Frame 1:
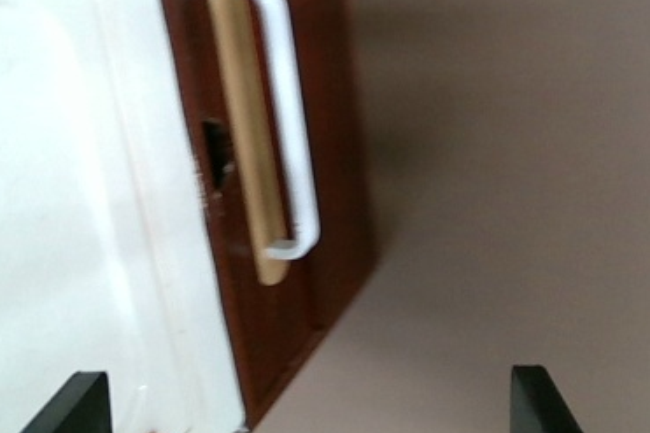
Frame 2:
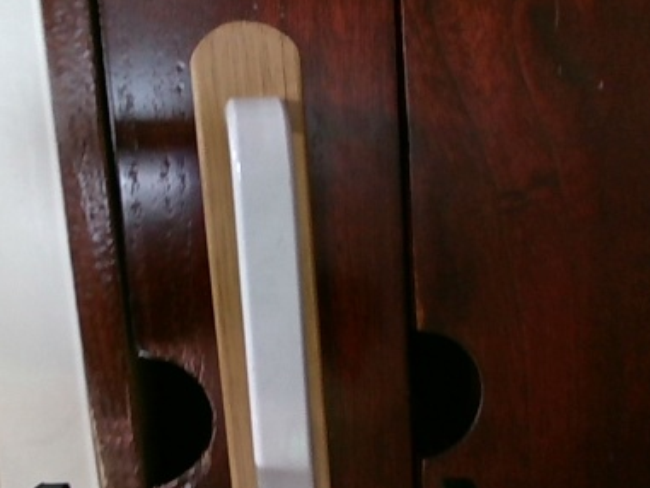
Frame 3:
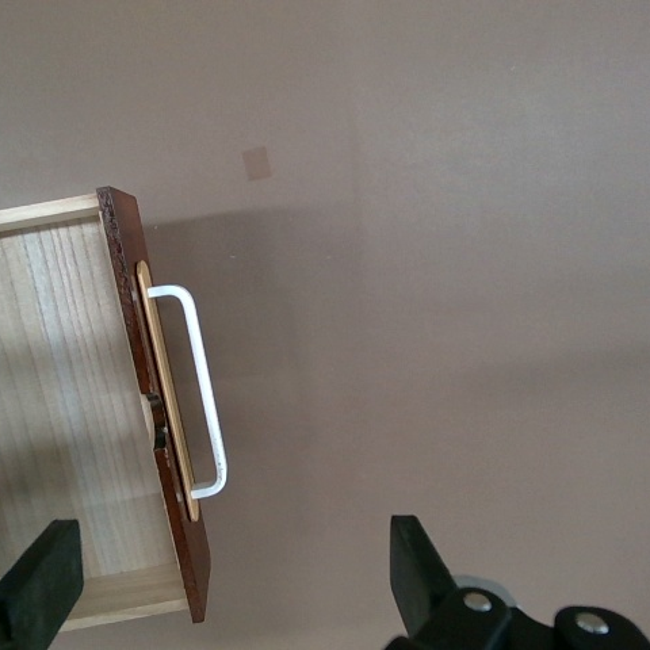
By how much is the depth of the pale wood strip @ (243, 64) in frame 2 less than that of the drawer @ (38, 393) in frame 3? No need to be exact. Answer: 23 cm
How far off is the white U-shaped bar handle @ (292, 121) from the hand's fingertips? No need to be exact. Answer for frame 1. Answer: 24 cm
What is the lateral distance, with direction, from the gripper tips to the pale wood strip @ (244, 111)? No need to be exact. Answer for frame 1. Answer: 5 cm left
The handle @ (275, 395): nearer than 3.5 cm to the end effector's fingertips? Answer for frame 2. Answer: Yes
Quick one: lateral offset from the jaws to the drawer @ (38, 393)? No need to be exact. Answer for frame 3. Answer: 16 cm left
